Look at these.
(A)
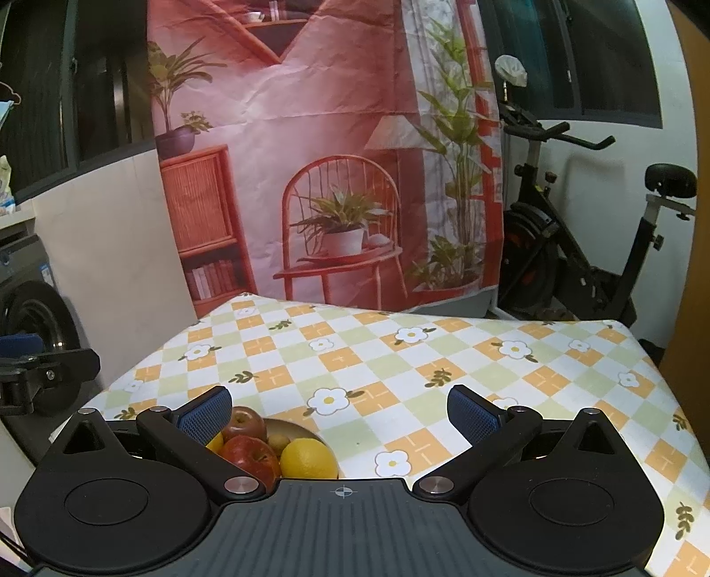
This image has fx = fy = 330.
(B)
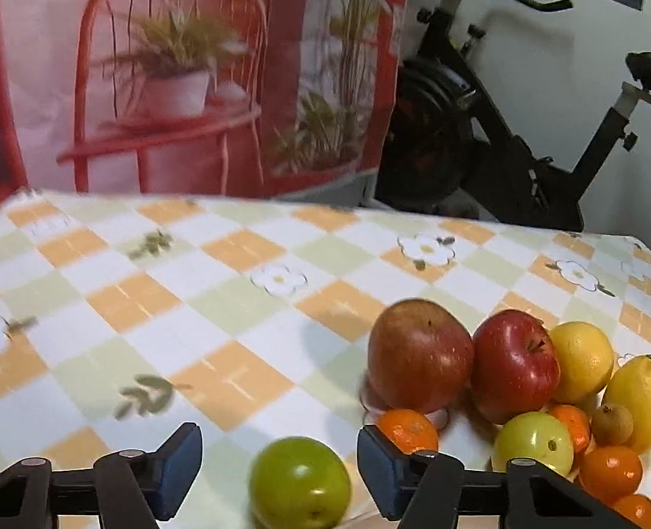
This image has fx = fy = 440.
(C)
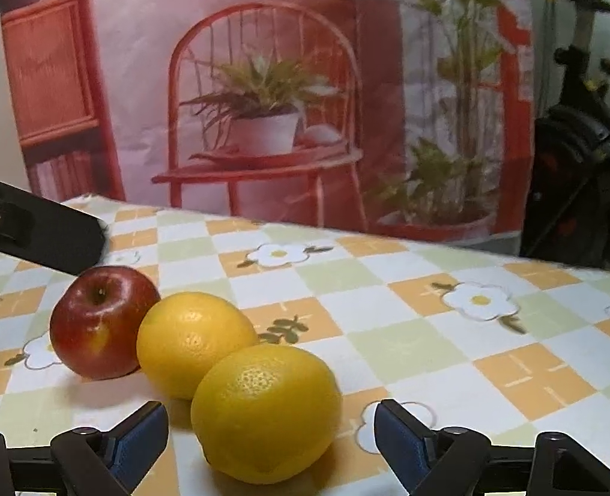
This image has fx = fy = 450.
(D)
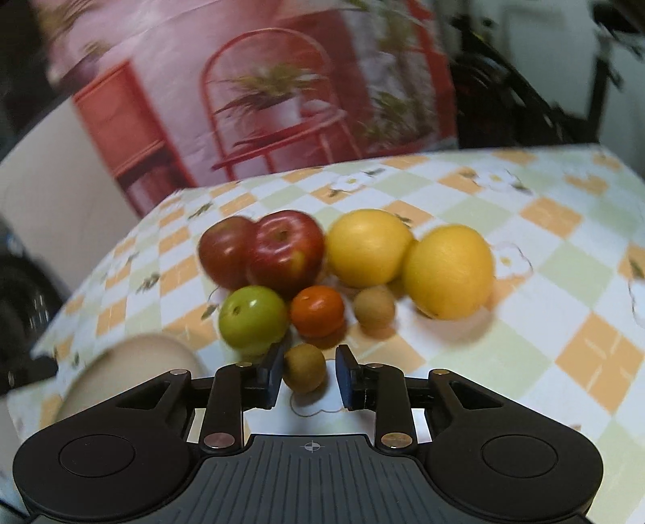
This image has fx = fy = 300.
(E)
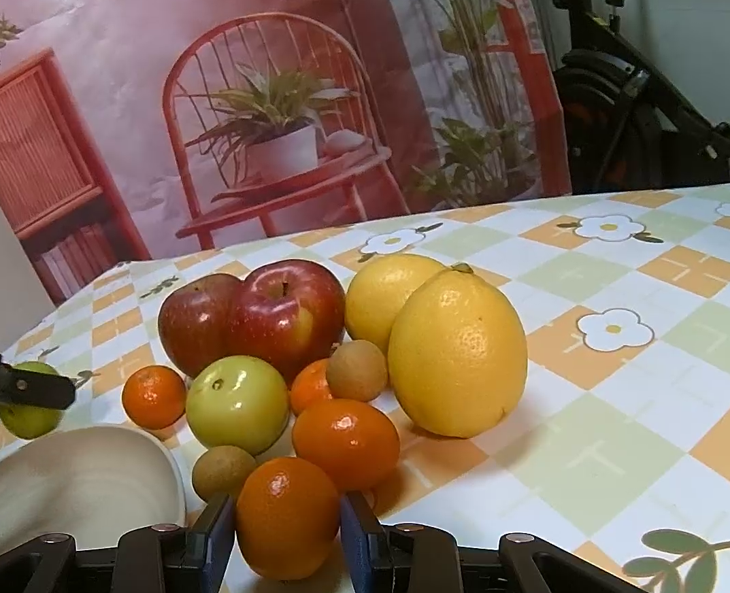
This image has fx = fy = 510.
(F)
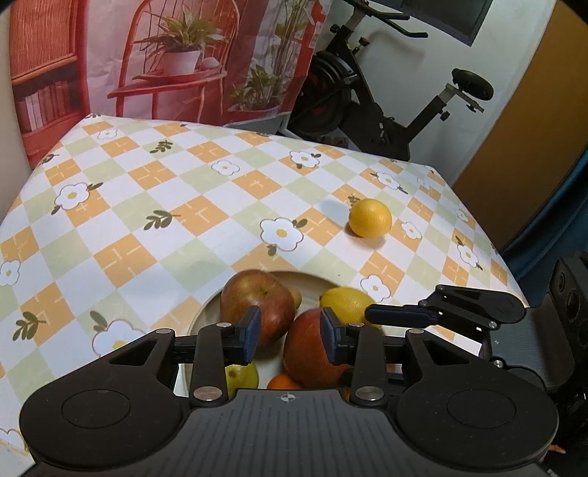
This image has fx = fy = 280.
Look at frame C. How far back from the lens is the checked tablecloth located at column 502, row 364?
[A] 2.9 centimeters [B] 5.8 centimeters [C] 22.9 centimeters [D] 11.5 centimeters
C
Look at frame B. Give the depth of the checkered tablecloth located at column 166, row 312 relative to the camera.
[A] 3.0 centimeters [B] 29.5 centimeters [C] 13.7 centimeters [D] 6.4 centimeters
B
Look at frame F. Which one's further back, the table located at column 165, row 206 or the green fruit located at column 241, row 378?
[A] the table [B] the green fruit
A
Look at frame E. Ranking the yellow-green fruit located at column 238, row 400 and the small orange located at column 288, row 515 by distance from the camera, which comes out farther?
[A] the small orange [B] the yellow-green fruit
B
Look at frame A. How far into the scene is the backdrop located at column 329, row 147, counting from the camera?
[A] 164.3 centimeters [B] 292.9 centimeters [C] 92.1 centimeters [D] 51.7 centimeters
C
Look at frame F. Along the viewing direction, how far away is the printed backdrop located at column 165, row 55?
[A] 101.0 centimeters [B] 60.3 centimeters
B
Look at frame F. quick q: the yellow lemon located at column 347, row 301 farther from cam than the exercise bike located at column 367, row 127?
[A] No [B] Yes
A
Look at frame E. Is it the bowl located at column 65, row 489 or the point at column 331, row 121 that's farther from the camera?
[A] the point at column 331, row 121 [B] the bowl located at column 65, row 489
A
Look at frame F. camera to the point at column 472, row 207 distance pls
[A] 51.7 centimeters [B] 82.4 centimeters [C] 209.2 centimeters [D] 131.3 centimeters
B
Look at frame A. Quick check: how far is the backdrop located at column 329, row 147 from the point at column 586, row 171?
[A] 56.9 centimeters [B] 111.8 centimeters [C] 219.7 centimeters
B
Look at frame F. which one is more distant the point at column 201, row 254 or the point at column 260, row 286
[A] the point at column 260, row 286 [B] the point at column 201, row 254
B
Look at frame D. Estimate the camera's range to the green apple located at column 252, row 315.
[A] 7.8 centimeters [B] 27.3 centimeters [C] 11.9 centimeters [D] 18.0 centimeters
D
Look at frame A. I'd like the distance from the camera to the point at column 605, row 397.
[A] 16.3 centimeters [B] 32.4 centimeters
B
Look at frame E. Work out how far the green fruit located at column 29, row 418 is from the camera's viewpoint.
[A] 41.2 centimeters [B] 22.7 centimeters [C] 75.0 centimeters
B
